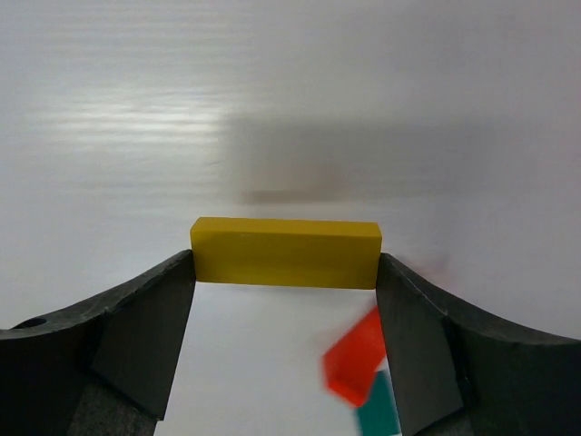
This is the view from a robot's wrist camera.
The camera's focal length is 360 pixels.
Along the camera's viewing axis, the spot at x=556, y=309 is 204 mm out.
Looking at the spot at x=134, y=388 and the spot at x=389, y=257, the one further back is the spot at x=389, y=257.
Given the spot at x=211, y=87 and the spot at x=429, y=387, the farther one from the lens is the spot at x=211, y=87.
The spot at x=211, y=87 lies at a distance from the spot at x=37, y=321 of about 118 mm.
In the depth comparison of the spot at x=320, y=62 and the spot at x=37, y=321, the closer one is the spot at x=37, y=321.
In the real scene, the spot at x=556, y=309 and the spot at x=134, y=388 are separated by 222 mm, point to point.
